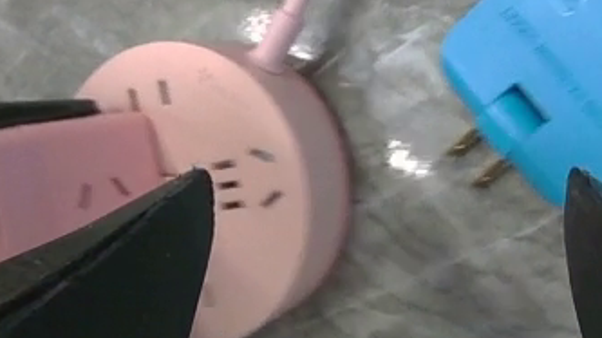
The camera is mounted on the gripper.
Only counting the approach direction, the plug at (573, 78) is forward of the fingertip plane by 5.0 cm.
With respect to the gripper tips, the lateral displacement of the plug at (573, 78) is 5.0 cm right.
